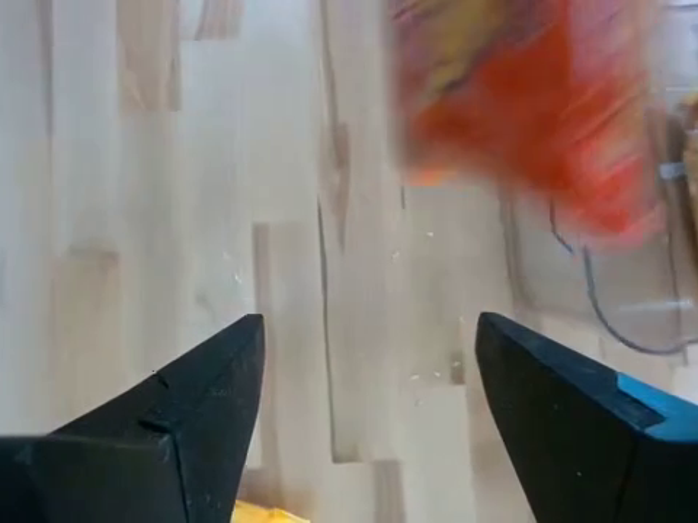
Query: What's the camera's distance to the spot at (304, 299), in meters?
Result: Approximately 0.305 m.
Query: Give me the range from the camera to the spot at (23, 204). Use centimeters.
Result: 30.4 cm or so.
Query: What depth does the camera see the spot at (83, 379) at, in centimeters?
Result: Approximately 29.6 cm.
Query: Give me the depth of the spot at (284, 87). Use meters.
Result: Depth: 0.317 m.
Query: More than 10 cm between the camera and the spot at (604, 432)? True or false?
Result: false
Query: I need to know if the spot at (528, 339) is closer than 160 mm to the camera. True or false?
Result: true
